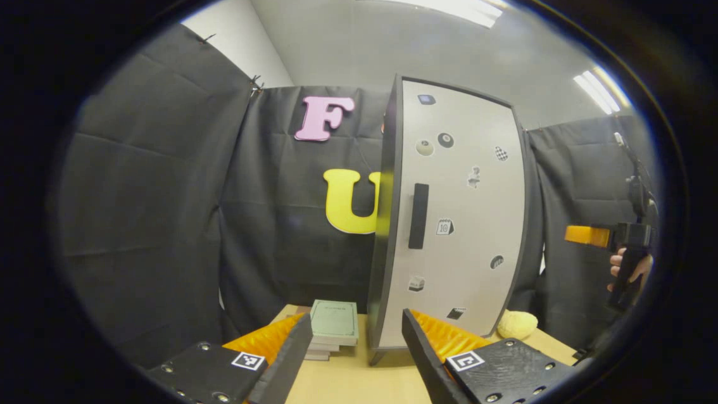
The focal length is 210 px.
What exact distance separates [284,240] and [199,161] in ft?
1.901

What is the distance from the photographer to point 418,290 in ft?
1.334

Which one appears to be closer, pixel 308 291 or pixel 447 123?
pixel 447 123

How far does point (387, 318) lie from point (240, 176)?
0.909 m

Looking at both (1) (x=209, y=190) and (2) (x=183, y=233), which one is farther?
(1) (x=209, y=190)

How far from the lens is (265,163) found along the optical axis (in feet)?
3.001

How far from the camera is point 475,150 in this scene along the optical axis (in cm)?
41.9

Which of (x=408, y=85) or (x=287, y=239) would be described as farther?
(x=287, y=239)

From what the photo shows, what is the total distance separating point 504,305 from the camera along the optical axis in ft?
1.307

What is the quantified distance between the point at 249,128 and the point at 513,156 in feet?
3.784

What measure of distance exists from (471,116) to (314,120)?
0.813m

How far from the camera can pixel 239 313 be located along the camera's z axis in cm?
77.0

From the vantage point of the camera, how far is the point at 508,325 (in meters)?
0.502

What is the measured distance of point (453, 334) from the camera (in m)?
0.088

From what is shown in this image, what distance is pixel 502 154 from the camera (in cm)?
41.9

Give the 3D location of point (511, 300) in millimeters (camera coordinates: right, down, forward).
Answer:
(849, 592, 742)

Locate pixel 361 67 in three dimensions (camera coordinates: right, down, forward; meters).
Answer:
(0.042, -1.911, 1.991)

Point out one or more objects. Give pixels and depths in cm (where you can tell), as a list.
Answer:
- table (339, 389)
- cabinet (453, 218): 41.0 cm
- handle (418, 216): 37.0 cm
